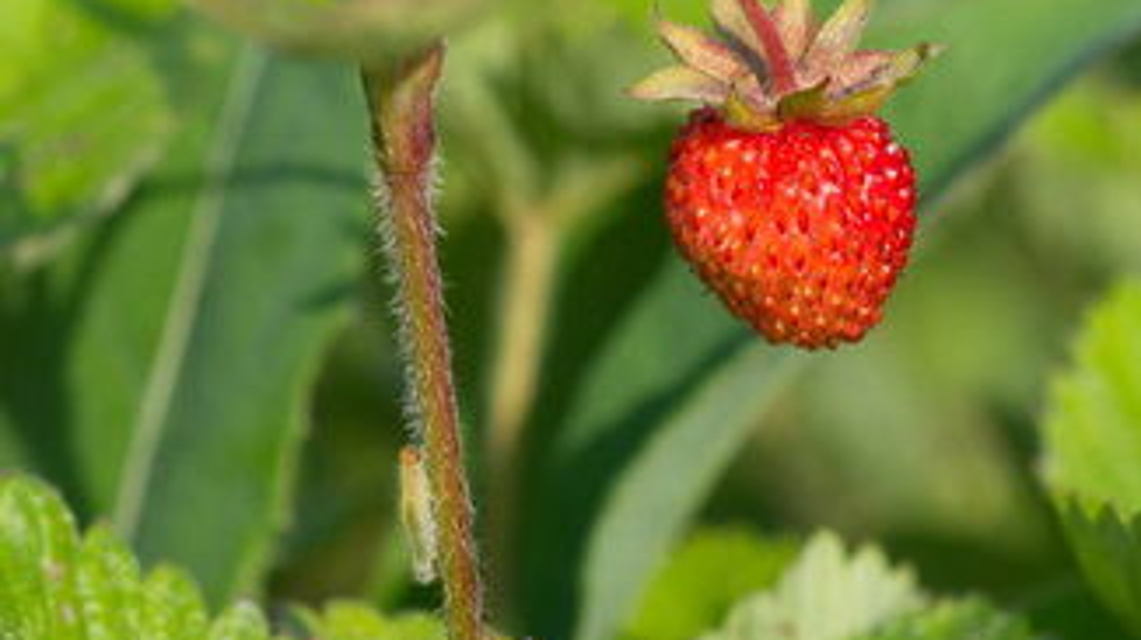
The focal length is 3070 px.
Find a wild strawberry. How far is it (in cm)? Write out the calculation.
Location: (789, 166)
Endpoints: (764, 12), (820, 347)
Size in the image = sqrt((820 - 764)^2 + (347 - 12)^2) = 340 px
Physical size: about 1.7 cm
Distance = focal length * physical size / size in the image = 3070 * 1.7 / 340 = 15.3 cm
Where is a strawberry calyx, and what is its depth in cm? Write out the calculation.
Location: (810, 54)
Endpoints: (628, 89), (939, 50)
Size in the image = sqrt((939 - 628)^2 + (89 - 50)^2) = 313 px
Physical size: about 1.6 cm
Distance = focal length * physical size / size in the image = 3070 * 1.6 / 313 = 15.7 cm
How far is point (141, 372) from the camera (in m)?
0.195
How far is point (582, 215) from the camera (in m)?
0.220
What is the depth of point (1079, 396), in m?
0.179
